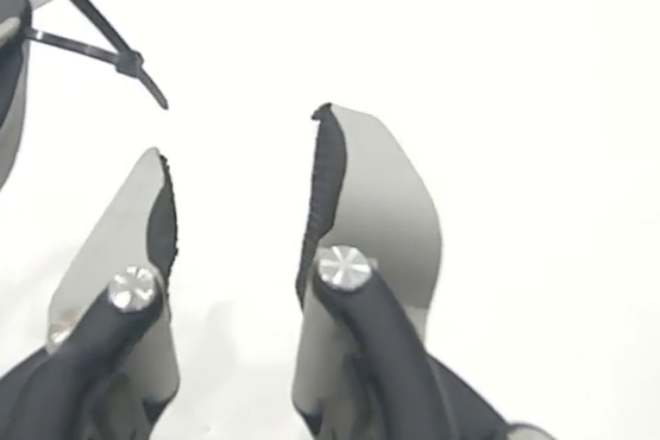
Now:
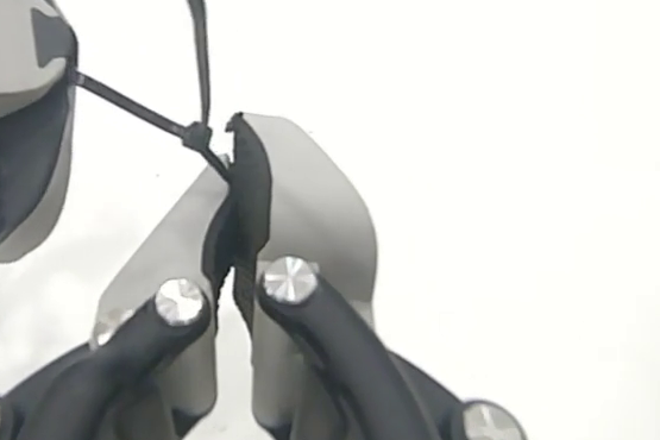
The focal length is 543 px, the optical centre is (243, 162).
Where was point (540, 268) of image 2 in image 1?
[500, 261]
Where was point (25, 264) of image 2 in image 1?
[19, 280]
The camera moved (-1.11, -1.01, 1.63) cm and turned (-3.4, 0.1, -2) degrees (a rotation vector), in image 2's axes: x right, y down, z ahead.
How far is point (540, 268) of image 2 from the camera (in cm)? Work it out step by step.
Same point in image 1: (500, 261)
Lens distortion: small
With the camera's turn undone = (500, 261) rotated by (3.4, -0.1, 2) degrees = (493, 237)
Parallax in x = 493 - 540 = -47 px
Pixels from centre = 493 - 243 = 250 px
Depth = (focal length * move right - pixels from centre * move ahead) / parallax = (543 * (-1.11) - 250 * 1.63) / (-47) = (-602.73 - 407.5) / (-47) = -1010.23 / (-47) = 21.5 cm
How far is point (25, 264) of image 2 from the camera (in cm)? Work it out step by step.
Same point in image 1: (19, 280)
Lens distortion: small
With the camera's turn undone = (19, 280) rotated by (3.4, -0.1, 2) degrees = (17, 239)
Parallax in y = 239 - 264 = -25 px
Pixels from centre = 239 - 162 = 77 px
Depth = (focal length * move down - pixels from centre * move ahead) / parallax = (543 * (-1.01) - 77 * 1.63) / (-25) = (-548.43 - 125.51) / (-25) = -673.94 / (-25) = 27.0 cm
